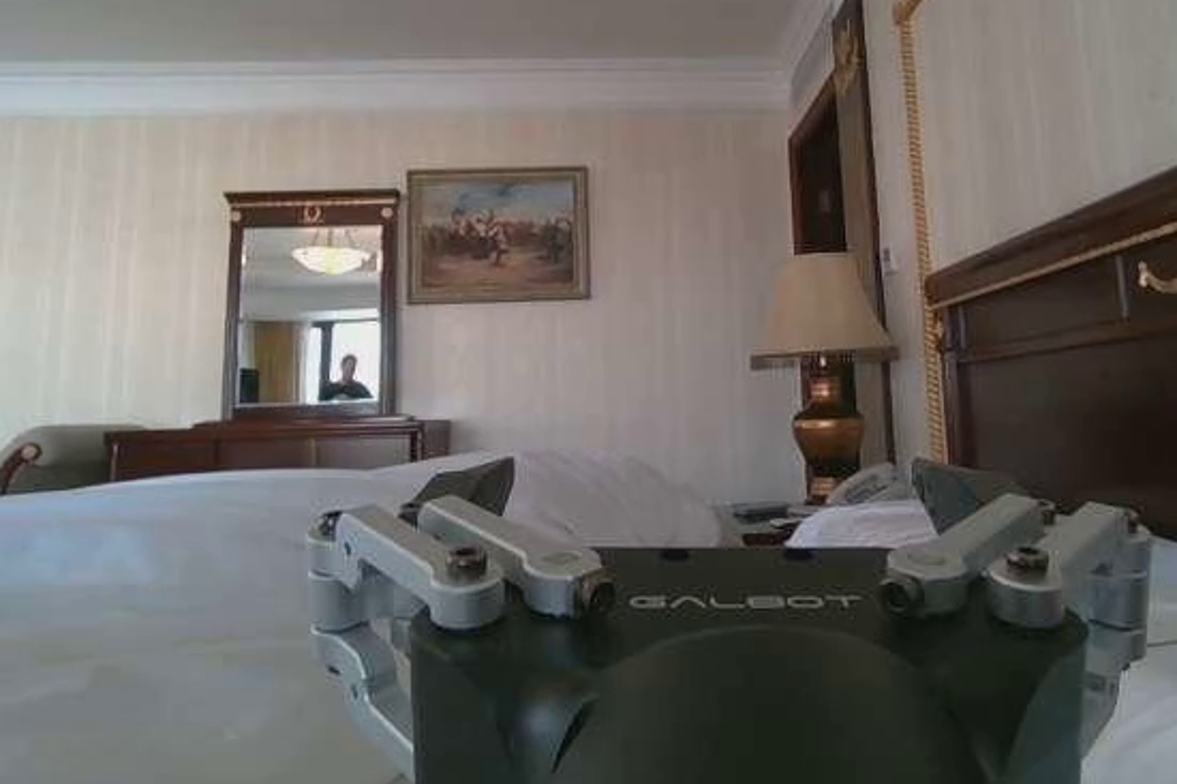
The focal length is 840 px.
[request] Check whether the width of the painting is under 50 centimetres. Write 1 for yes and 0 for no.
[reply] 0
